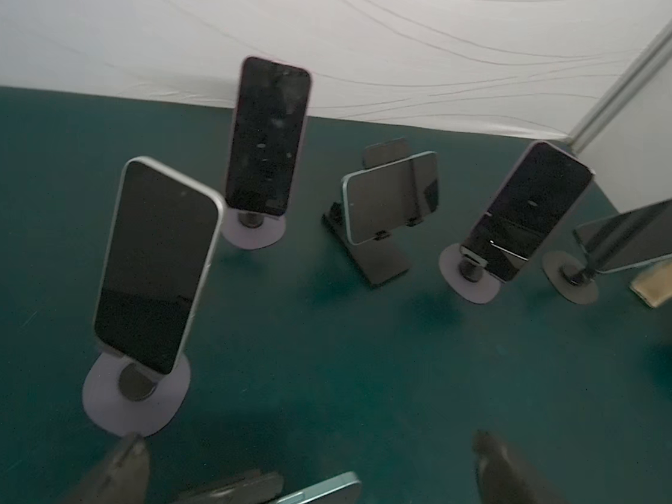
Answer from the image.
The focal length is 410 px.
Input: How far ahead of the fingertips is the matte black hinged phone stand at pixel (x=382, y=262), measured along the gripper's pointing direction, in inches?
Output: Around 14.6 in to go.
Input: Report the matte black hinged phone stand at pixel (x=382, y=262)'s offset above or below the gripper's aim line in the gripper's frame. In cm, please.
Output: Go 17.2 cm down.
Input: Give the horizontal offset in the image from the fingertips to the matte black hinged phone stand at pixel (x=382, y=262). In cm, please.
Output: I'd say 9.5 cm to the right.
